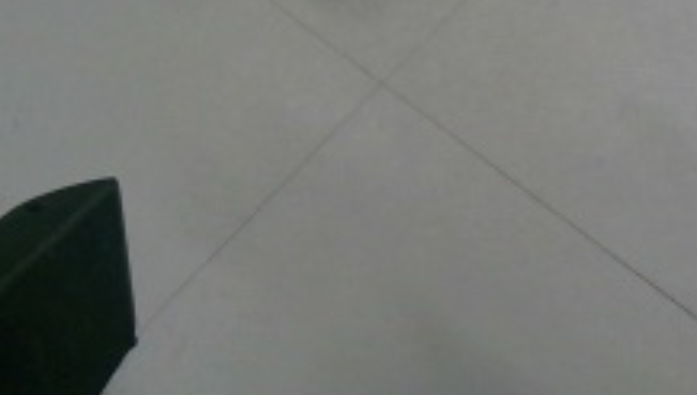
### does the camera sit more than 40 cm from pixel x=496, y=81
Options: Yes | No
No

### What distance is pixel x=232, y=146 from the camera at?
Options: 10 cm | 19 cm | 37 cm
19 cm

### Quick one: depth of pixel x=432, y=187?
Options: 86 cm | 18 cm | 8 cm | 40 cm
18 cm

